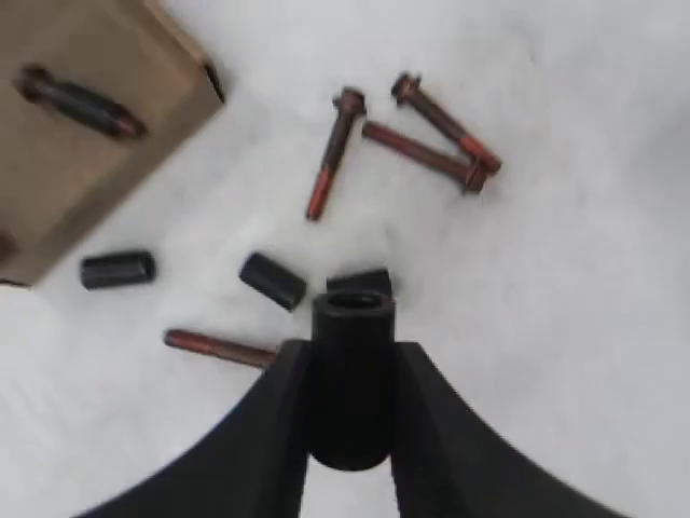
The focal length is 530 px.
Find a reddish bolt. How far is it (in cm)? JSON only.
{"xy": [472, 177], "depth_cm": 29.2}
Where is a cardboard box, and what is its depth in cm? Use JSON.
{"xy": [66, 175], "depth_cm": 30.9}
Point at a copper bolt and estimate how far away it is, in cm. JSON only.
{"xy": [185, 340], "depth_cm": 28.7}
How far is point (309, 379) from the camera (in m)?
0.109
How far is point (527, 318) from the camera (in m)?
0.293
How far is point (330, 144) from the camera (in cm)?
30.3
